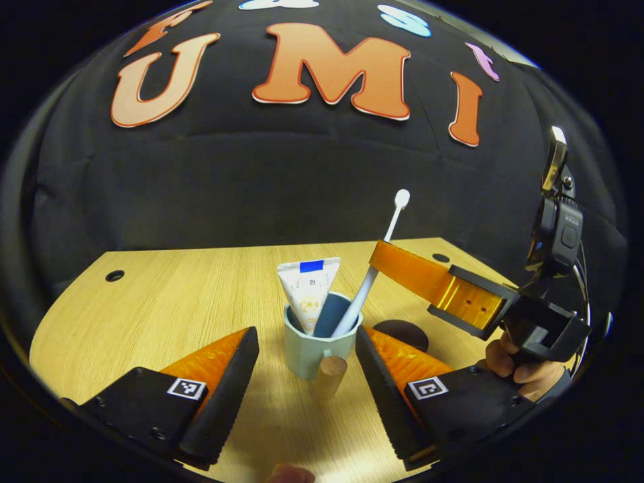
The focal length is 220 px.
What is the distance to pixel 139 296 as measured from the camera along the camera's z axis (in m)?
0.28

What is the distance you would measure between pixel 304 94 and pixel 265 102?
0.277 ft

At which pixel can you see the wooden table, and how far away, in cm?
(159,308), 26.8 cm

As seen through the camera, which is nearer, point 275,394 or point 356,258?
point 275,394

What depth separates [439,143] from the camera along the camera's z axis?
0.47 metres

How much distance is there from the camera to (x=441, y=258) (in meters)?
0.54

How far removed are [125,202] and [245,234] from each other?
353mm

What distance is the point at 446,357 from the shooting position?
223 mm

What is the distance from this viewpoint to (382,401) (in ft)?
0.25

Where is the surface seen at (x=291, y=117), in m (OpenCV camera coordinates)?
(-0.058, -0.292, 0.373)

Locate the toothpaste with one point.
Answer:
[308, 290]

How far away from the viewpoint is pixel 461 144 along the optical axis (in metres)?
0.47

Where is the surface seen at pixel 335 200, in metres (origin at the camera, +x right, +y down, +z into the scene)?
(0.032, -0.109, 0.498)

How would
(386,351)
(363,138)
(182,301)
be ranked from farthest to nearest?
(363,138)
(182,301)
(386,351)

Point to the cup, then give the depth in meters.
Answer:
(316, 339), 0.160 meters

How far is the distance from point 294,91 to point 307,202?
0.29m

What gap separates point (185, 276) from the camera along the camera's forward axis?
1.219 feet

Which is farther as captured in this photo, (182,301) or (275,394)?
(182,301)

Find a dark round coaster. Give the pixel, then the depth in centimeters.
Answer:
(404, 333), 27.6 centimeters

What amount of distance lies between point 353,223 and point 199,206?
1.250 feet

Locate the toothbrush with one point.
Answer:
(371, 274)

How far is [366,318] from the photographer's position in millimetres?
310
